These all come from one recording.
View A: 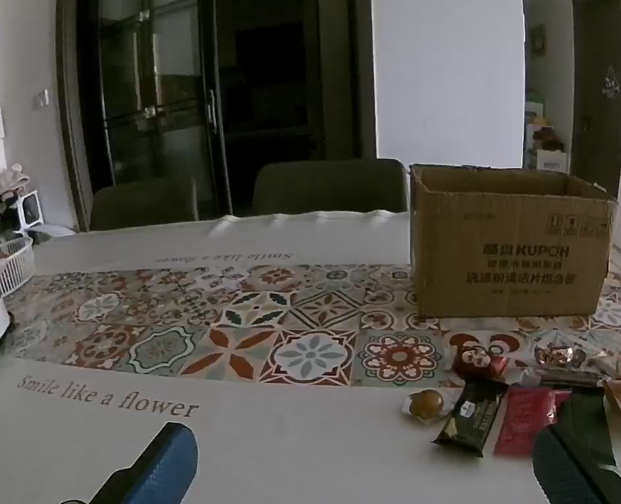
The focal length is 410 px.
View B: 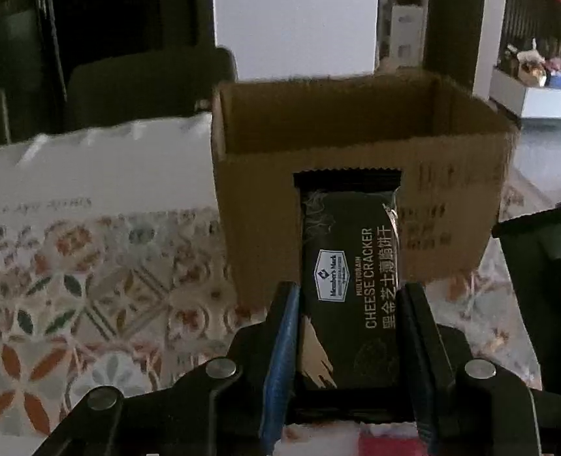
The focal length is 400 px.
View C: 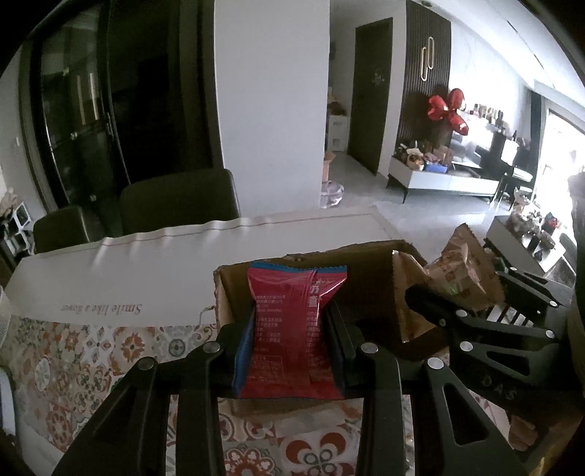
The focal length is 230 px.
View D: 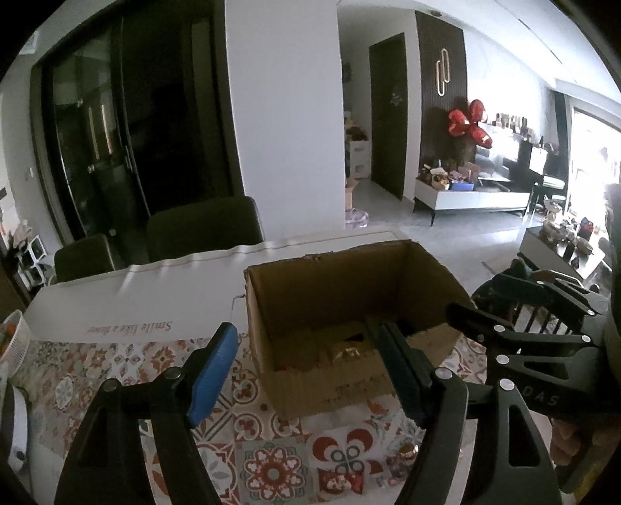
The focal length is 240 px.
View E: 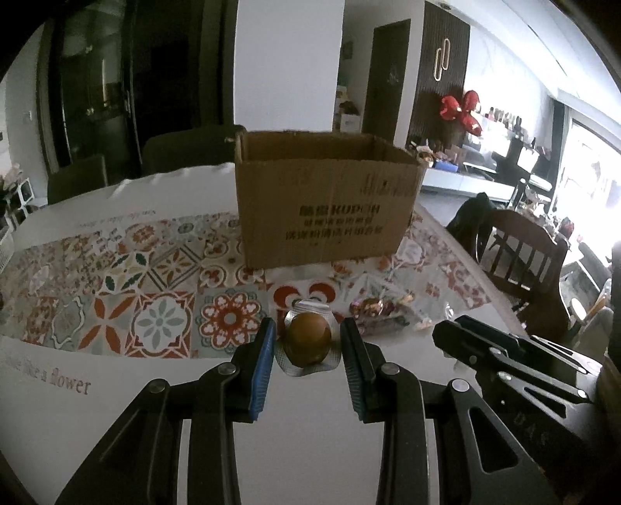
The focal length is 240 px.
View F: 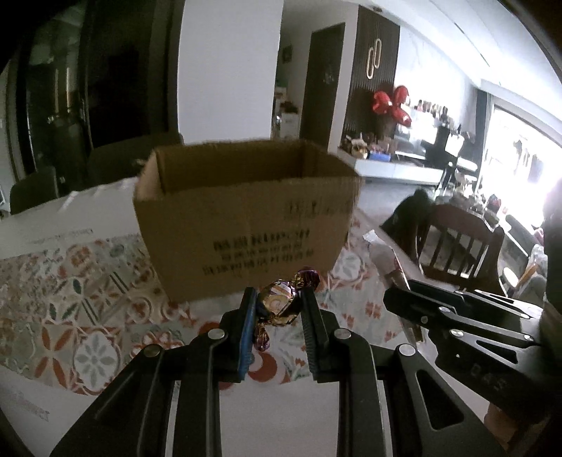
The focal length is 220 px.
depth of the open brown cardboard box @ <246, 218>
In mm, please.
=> 191 millimetres, roughly.
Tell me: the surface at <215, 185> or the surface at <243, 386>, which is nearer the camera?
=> The surface at <243, 386> is nearer the lens.
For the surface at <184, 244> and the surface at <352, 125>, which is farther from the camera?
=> The surface at <352, 125> is the more distant one.
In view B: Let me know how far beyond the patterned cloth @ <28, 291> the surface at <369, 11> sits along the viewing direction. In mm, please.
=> Something like 907 millimetres.
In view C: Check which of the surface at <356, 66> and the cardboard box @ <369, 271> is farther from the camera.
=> The surface at <356, 66> is deeper.
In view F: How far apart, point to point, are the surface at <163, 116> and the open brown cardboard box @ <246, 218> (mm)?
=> Straight line: 1364 millimetres.
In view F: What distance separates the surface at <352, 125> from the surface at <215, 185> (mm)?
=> My estimate is 2439 millimetres.
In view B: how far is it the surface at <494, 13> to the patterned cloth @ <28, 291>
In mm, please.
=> I'd say 2733 millimetres.
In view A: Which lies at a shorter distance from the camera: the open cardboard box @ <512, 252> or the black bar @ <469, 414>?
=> The black bar is closest.
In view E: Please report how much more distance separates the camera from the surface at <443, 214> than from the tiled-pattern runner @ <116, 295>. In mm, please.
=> Looks like 1831 millimetres.
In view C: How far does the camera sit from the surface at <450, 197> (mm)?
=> About 2306 millimetres from the camera.
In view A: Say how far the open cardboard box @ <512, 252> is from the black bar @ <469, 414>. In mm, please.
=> Roughly 193 millimetres.
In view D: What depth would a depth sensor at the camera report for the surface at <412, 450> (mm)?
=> Approximately 197 millimetres.
